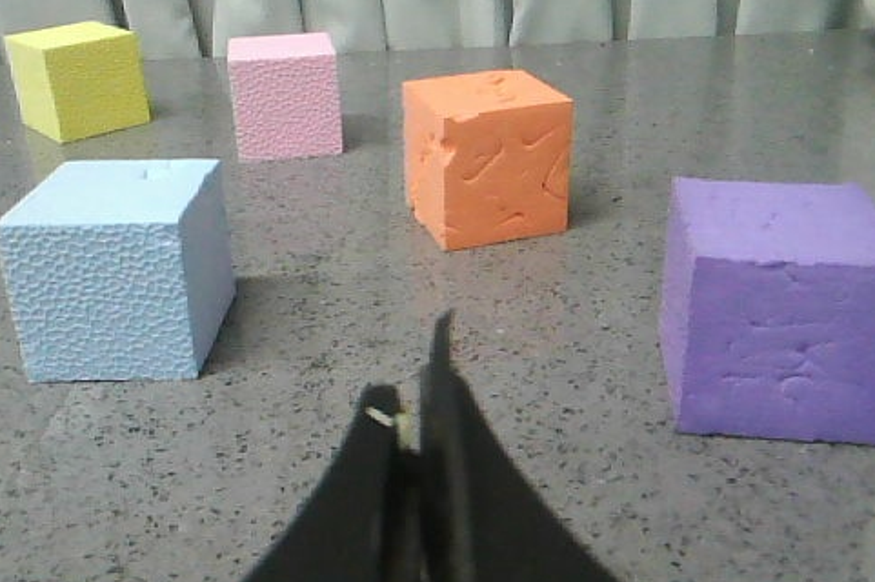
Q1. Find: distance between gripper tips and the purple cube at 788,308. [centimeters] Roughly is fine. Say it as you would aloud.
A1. seventeen centimetres

